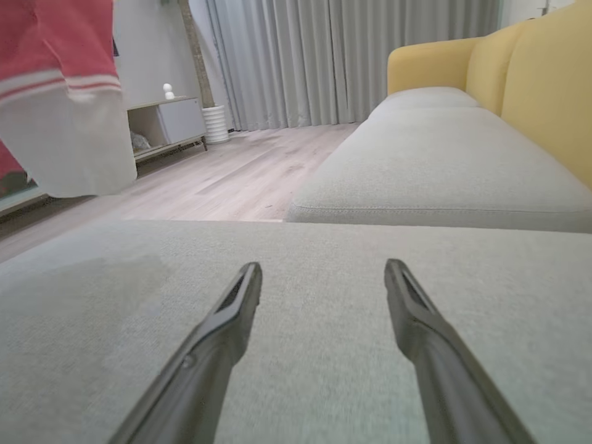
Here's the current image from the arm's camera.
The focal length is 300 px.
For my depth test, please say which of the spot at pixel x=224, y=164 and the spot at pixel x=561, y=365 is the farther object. the spot at pixel x=224, y=164
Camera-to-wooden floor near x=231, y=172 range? roughly 2.27 metres
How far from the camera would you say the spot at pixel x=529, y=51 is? roughly 0.97 metres
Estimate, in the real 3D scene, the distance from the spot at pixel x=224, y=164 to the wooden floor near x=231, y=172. roughly 0.29 metres
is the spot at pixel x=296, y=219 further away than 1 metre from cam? no
